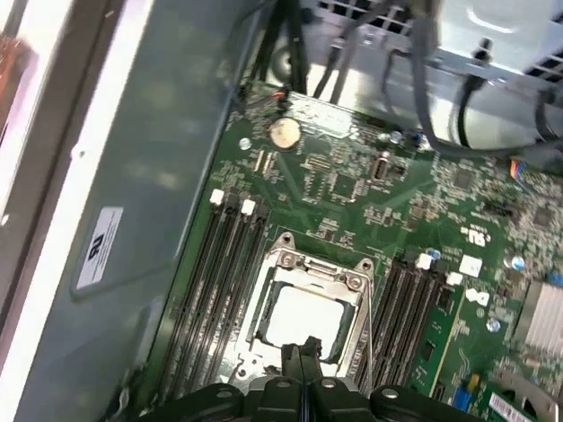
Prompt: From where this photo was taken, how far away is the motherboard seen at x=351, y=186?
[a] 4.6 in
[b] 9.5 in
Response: b

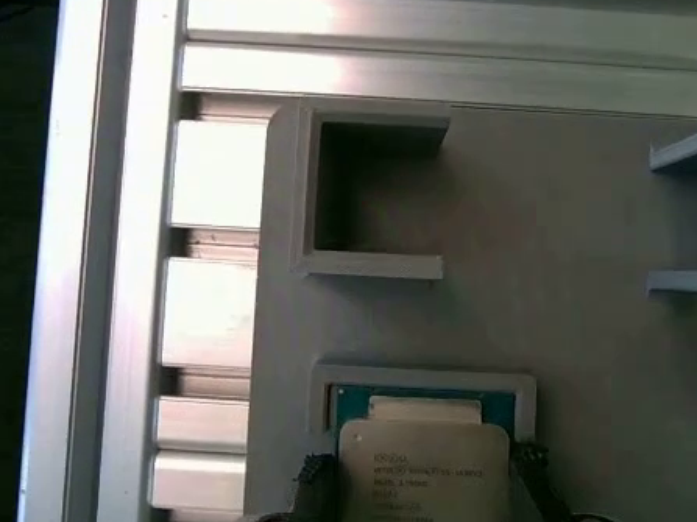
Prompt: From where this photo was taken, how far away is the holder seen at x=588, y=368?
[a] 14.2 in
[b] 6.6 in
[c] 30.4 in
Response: b

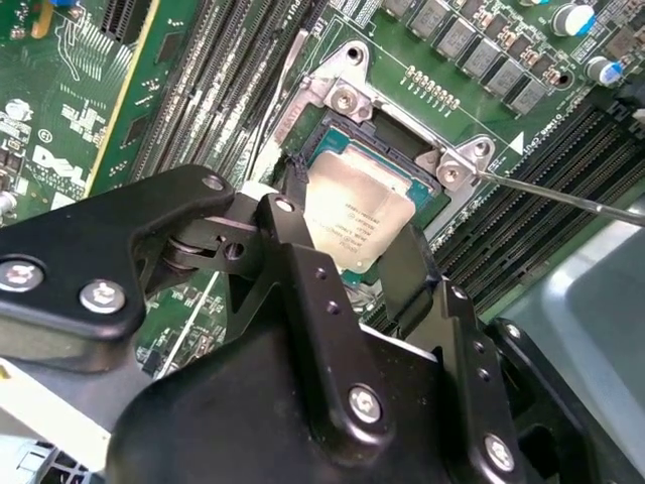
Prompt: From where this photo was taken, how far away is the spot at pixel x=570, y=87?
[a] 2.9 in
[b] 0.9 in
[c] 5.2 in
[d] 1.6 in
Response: c

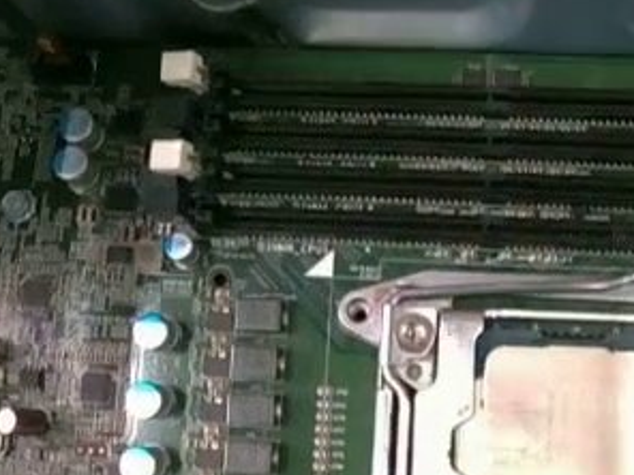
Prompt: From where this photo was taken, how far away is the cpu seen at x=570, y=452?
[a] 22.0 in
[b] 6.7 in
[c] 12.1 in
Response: b

